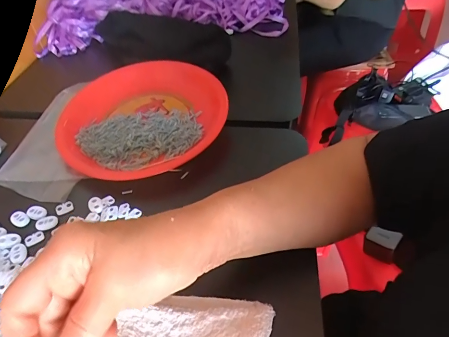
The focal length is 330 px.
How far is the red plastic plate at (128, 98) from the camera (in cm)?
46.2
